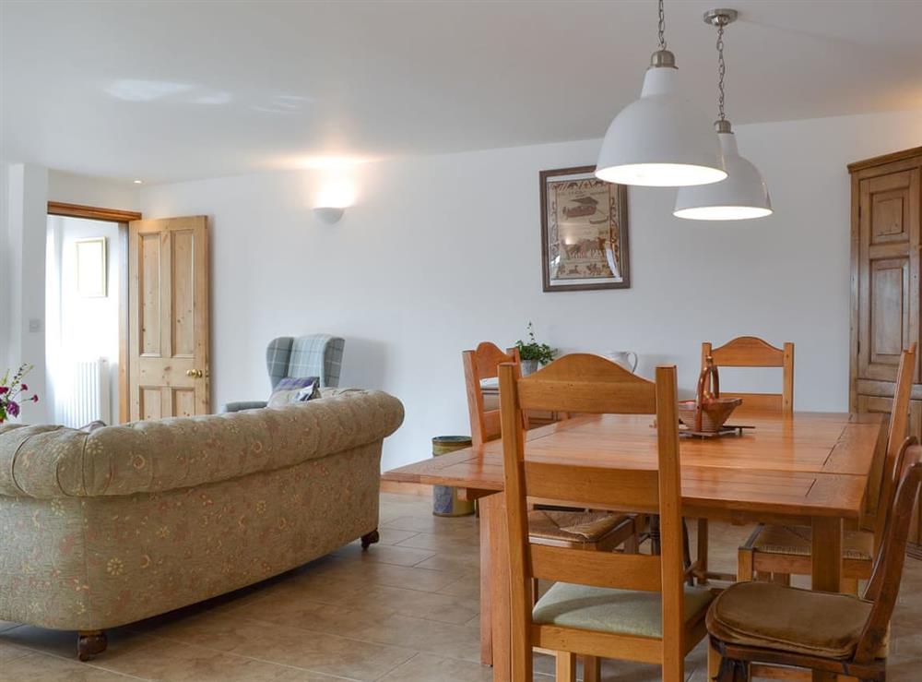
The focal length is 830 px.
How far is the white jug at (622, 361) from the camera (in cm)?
506.6
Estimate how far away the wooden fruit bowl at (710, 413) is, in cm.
263.1
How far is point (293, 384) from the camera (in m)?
5.30
